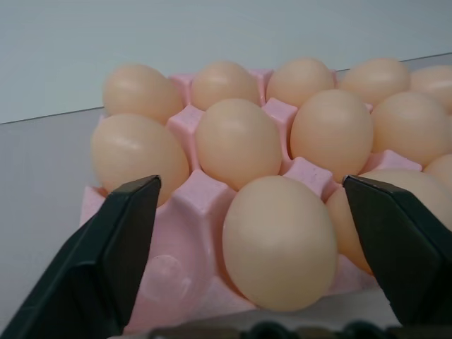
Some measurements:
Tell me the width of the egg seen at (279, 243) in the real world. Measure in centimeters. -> 3.7 centimeters.
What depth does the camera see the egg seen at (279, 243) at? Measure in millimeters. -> 84 millimeters.
